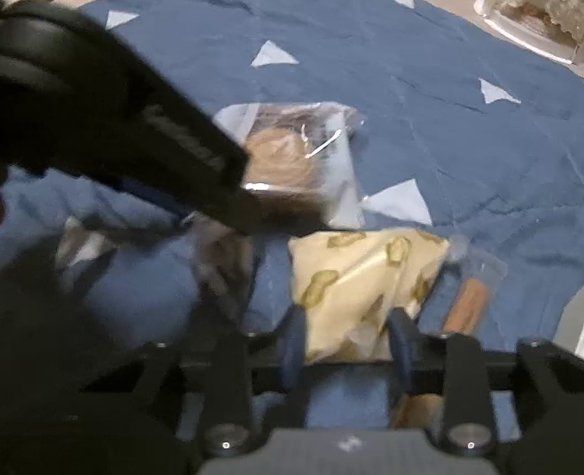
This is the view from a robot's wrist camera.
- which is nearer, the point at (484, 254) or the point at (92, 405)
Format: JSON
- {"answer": "point at (92, 405)"}
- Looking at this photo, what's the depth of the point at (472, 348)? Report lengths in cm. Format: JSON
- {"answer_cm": 8.5}
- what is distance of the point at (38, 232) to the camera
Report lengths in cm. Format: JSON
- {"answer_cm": 20.3}
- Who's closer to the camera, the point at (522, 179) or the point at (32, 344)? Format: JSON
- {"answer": "point at (32, 344)"}
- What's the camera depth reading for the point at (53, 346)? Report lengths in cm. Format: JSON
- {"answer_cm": 16.8}
